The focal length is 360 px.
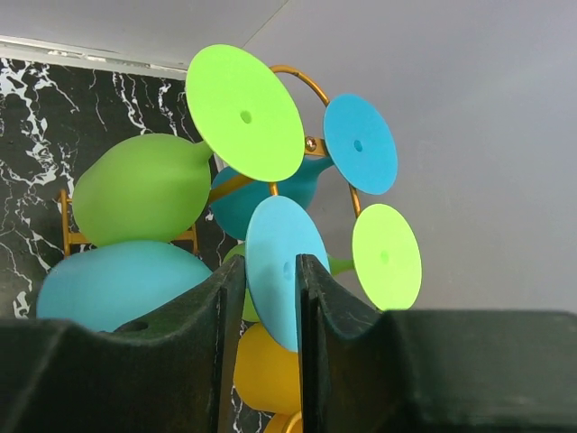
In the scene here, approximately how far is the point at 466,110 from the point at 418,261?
0.177 m

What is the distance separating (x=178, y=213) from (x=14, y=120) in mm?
322

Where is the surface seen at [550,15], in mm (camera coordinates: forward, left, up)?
(290, -216, 168)

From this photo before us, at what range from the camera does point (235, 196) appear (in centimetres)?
31.2

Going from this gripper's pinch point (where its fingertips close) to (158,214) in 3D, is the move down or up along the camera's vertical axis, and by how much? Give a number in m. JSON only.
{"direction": "up", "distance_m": 0.020}

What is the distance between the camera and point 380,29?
0.404 metres

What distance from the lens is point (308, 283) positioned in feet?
0.342

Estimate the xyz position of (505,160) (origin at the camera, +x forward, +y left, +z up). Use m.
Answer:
(0.323, -0.199, 0.055)

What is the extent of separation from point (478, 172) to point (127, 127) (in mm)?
445

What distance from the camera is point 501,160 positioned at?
32.6cm

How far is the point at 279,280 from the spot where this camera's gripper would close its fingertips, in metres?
0.019

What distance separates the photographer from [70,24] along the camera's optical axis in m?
0.446

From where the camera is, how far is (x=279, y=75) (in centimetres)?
53.3

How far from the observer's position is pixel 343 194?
18.22 inches

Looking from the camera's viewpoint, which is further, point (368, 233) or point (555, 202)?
point (555, 202)

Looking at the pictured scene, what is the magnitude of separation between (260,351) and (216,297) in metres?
0.230

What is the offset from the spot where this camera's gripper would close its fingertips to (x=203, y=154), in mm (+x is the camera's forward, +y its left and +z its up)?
(62, 43, 56)

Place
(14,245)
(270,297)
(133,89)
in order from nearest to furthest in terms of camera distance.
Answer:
(270,297)
(14,245)
(133,89)

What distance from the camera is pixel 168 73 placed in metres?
0.560

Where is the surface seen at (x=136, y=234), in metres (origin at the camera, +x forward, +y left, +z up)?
(0.230, 0.099, -0.009)

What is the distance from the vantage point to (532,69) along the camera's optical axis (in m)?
0.302

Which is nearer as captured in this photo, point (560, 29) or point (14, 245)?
point (560, 29)

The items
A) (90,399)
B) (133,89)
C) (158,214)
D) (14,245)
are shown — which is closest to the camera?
(90,399)

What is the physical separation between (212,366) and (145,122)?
507mm

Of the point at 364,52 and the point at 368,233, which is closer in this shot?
the point at 368,233

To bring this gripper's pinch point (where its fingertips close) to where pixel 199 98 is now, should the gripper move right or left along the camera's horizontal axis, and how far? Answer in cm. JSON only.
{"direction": "left", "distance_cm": 3.3}

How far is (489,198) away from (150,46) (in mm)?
507
